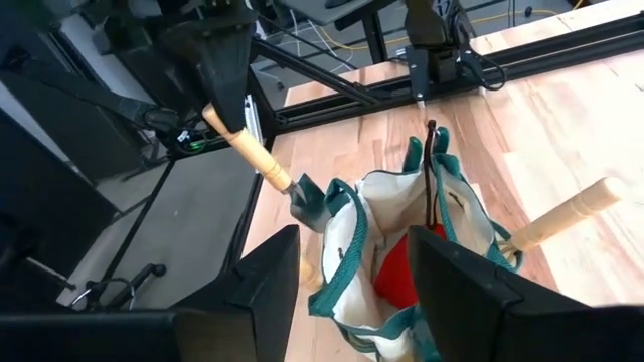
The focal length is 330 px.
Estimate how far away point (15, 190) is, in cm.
167.7
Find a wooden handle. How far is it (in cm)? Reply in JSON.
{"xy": [243, 141], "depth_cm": 24.6}
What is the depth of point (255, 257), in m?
0.079
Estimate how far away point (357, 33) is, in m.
2.872
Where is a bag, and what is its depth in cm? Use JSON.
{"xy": [376, 210], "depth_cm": 36.4}
